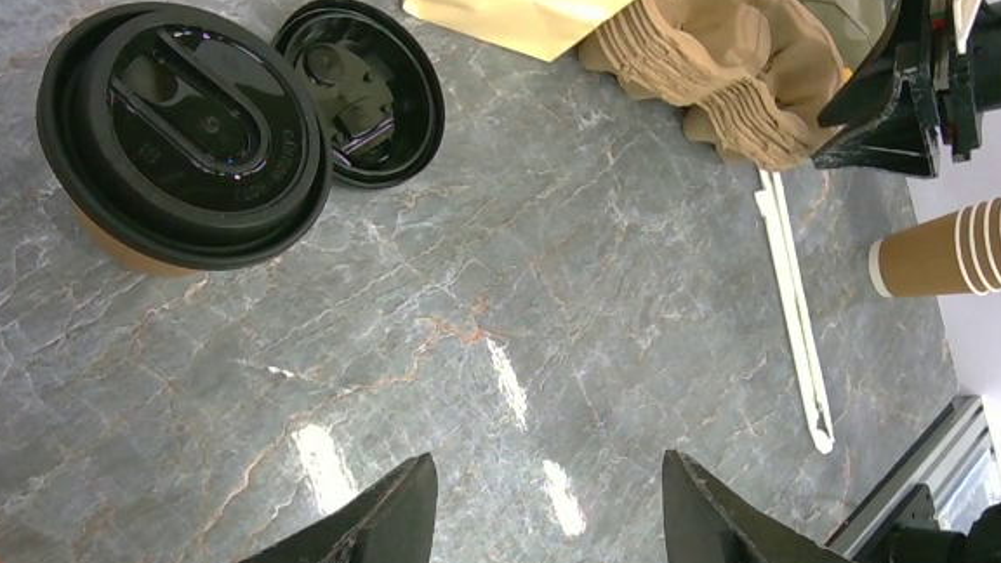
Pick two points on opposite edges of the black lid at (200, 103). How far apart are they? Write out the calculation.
Actual size ≈ 8.4 cm
Edges: (130, 244), (239, 26)
Size in pixels = √((239 - 130)² + (244 - 26)²) = 244 px
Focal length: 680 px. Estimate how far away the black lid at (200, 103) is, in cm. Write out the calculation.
Depth = focal length × actual size / size in pixels = 680 × 8.4 / 244 = 23.4 cm
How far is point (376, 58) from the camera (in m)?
0.350
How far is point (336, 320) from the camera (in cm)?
34.9
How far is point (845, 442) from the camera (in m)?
0.649
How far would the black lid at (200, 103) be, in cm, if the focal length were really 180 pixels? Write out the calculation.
Depth = focal length × actual size / size in pixels = 180 × 8.4 / 244 = 6.2 cm
